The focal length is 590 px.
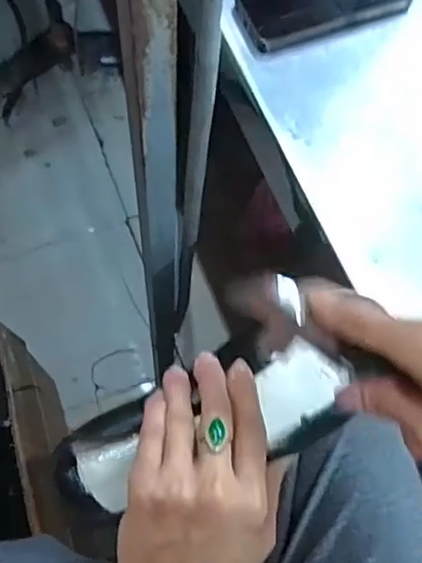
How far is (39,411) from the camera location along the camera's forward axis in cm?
98.4

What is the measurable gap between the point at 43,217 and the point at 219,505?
123.6 centimetres

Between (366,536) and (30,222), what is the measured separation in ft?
3.825

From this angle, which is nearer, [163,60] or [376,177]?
[163,60]

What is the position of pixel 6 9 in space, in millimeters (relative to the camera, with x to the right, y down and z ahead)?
(-458, -602, 1346)

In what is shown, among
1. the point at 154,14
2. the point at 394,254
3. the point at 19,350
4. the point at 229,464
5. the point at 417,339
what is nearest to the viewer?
the point at 417,339

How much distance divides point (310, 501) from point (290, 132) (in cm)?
33.2

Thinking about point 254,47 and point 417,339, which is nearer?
point 417,339

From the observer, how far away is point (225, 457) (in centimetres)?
29.7

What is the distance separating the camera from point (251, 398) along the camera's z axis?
12.99 inches

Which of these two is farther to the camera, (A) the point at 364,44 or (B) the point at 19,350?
(B) the point at 19,350

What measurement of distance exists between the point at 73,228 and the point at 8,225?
155 millimetres

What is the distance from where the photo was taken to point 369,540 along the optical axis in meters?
0.422

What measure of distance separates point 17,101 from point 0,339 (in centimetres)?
86.3

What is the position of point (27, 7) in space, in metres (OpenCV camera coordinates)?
(-0.425, -0.625, 1.391)

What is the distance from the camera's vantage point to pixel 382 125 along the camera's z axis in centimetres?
58.6

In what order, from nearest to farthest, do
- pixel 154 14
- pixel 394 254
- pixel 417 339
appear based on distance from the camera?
pixel 417 339 < pixel 154 14 < pixel 394 254

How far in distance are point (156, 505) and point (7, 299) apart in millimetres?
1138

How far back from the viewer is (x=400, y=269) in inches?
20.43

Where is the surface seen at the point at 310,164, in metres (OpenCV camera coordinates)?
(0.091, -0.106, 0.559)

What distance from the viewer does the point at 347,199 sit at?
1.791ft

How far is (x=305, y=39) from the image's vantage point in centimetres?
63.8

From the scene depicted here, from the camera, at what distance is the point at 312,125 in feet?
1.905
